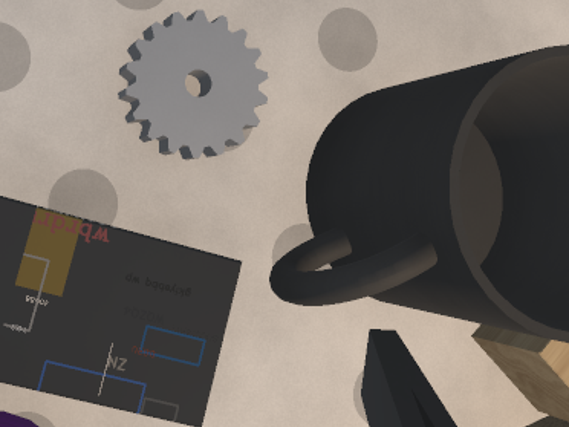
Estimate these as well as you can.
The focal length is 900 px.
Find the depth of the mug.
33.6 cm
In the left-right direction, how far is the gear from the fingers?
2.2 cm right
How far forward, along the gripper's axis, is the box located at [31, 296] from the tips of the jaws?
11.7 cm
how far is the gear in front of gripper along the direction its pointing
19.4 cm
